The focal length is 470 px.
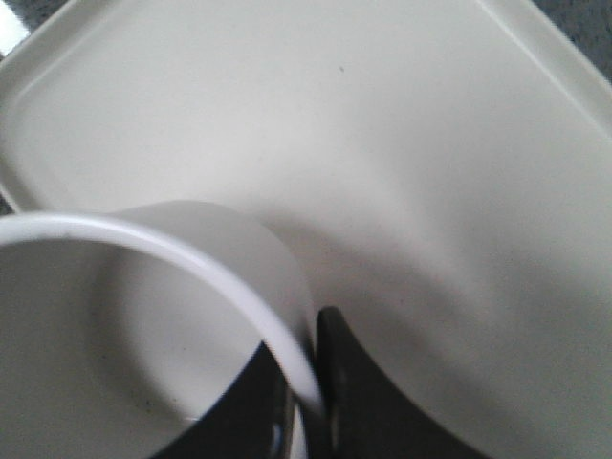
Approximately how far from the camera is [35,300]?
0.130 metres

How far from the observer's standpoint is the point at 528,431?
191 millimetres

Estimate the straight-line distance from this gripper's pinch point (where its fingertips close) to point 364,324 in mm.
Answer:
87

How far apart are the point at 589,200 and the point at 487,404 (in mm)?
93

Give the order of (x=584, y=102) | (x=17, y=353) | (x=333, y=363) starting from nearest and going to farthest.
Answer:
(x=333, y=363)
(x=17, y=353)
(x=584, y=102)

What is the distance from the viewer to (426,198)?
201 mm

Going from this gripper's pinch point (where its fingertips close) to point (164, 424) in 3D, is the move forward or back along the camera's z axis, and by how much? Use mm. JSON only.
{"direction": "forward", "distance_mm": 38}

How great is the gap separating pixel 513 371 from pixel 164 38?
208mm

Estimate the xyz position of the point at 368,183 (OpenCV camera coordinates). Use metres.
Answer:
(0.028, -0.015, 0.203)

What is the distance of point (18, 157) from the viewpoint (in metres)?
0.216

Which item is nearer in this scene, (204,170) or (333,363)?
(333,363)

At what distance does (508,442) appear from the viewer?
19.2 centimetres

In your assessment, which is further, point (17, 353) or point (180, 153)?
point (180, 153)

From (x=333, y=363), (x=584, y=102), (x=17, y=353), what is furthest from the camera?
(x=584, y=102)

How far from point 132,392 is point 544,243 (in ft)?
0.548

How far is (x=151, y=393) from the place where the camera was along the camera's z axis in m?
0.158

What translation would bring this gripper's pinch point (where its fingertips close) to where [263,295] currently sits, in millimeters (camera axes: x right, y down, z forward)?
(-10, -18, -30)

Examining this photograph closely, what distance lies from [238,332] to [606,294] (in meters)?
0.148

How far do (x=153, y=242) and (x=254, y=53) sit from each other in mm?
151

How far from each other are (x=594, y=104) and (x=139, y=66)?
0.196 meters

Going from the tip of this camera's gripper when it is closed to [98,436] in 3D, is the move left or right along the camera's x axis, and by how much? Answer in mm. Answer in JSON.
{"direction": "left", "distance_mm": 62}

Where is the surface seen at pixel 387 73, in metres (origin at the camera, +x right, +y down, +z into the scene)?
(0.037, -0.063, 0.205)

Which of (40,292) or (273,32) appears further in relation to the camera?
(273,32)

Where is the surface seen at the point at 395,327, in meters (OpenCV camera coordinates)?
(0.039, 0.046, 0.198)

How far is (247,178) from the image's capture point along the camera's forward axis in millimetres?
208

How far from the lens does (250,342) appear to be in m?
0.160

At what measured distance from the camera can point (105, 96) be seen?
21.6cm
